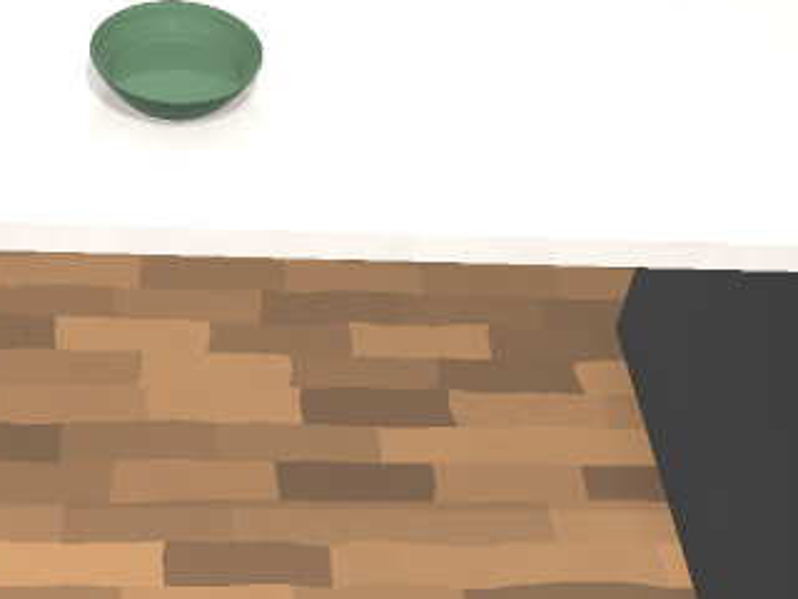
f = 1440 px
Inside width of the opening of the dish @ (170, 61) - 12 cm
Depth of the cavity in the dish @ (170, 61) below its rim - 3 cm
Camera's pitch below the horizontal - 45°
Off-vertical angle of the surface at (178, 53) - 88°
